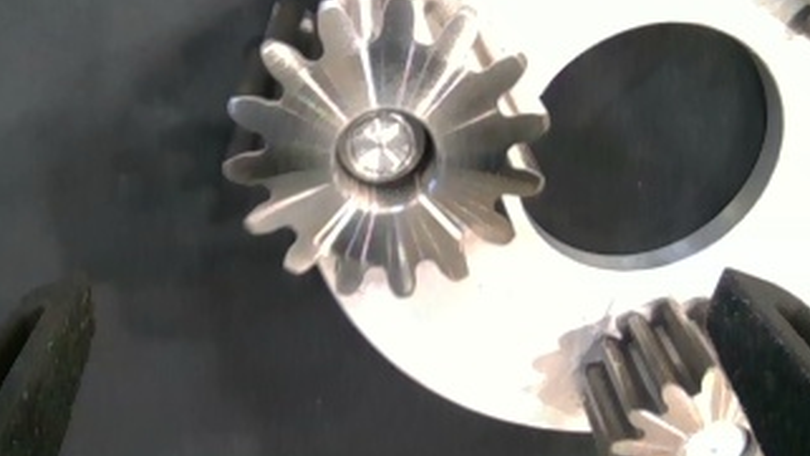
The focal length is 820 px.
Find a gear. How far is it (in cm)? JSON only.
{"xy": [392, 165], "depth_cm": 13.3}
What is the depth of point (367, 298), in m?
0.182
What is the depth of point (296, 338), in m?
0.194
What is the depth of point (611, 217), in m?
0.175
